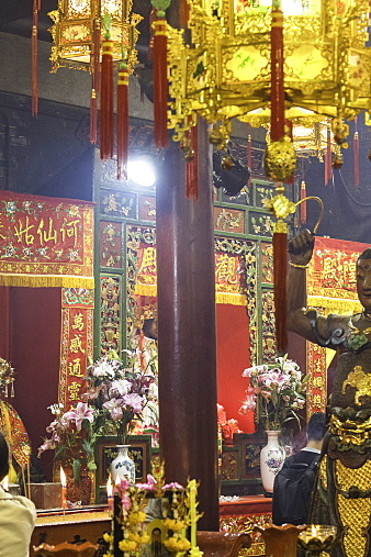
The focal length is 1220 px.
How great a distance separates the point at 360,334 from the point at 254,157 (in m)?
6.35

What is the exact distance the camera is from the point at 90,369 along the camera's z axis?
7.12 meters

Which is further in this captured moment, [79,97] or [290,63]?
[79,97]

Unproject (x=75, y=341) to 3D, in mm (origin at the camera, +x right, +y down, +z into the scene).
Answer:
(-750, 425, 8274)

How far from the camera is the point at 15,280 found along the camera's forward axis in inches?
318

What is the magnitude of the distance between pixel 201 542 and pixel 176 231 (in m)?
1.30

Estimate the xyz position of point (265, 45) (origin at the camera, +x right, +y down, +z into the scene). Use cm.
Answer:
(21, -61, 318)

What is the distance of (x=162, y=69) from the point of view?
3.25 meters

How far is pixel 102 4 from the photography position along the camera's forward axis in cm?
588

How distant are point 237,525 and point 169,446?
2234 mm

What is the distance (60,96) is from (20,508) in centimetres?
686

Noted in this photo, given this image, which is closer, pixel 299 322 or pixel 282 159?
pixel 282 159

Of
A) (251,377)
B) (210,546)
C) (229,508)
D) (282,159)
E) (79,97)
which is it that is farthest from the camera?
(79,97)

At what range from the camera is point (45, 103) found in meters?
9.21

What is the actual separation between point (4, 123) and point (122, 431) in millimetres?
2969

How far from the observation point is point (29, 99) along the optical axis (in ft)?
30.0

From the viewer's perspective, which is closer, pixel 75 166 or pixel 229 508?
pixel 229 508

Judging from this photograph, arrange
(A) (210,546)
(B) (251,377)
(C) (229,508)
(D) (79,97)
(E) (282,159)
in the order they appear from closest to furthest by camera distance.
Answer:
1. (E) (282,159)
2. (A) (210,546)
3. (C) (229,508)
4. (B) (251,377)
5. (D) (79,97)

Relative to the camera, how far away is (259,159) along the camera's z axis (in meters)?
10.5

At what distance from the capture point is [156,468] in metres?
3.01

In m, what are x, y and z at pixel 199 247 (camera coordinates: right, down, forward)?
(0.05, -0.12, 4.62)

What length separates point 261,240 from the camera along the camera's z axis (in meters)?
9.88

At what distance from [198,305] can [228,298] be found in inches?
195
